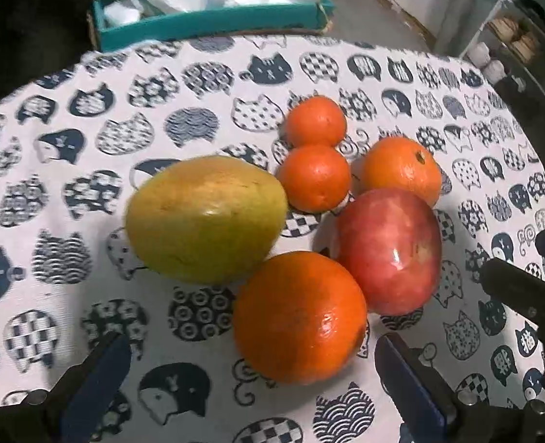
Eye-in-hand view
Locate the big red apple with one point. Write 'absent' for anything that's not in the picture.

x=389, y=251

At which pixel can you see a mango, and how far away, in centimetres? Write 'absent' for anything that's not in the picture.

x=205, y=219, 11.8 cm

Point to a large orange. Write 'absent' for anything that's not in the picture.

x=299, y=316

